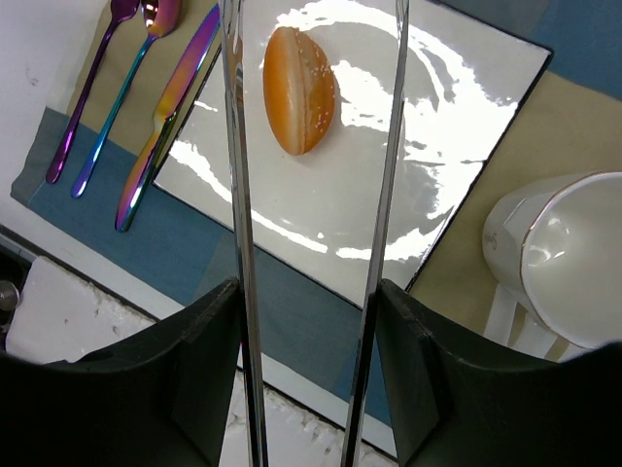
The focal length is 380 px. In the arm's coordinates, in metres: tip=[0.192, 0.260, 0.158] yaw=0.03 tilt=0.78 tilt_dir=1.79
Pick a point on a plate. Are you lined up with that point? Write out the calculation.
Plate: pixel (471, 73)
Where the gripper would land if lowered straight down: (345, 241)
Error right in the image ≈ 0.087 m
Error up in the image ≈ 0.116 m
Image right, in the arm's axes = (cos(yaw), sin(yaw)) = (cos(0.03), sin(0.03)) = (1.000, 0.030)
Image up, in the arm's axes = (-sin(yaw), cos(yaw)) = (-0.030, 1.000)
Move = error right × image right + error up × image up = 0.087 × (1.000, 0.030) + 0.116 × (-0.030, 1.000) = (0.084, 0.119) m
Goal = tip + move = (0.192, 0.260) + (0.084, 0.119) = (0.276, 0.379) m
Length of the move = √(0.084² + 0.119²) = 0.146 m
Lined up (within 0.02 m)? 0.146 ≥ 0.02, so no
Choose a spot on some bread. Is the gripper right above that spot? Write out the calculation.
Bread: pixel (298, 80)
Where the gripper would land if lowered straight down: (345, 241)
Error right in the image ≈ -0.025 m
Error up in the image ≈ 0.107 m
Image right, in the arm's axes = (cos(yaw), sin(yaw)) = (cos(0.03), sin(0.03)) = (1.000, 0.030)
Image up, in the arm's axes = (-sin(yaw), cos(yaw)) = (-0.030, 1.000)
Move = error right × image right + error up × image up = -0.025 × (1.000, 0.030) + 0.107 × (-0.030, 1.000) = (-0.028, 0.106) m
Goal = tip + move = (0.192, 0.260) + (-0.028, 0.106) = (0.164, 0.366) m
Length of the move = √((-0.028)² + 0.106²) = 0.110 m
Lined up (within 0.02 m)? 0.110 ≥ 0.02, so no
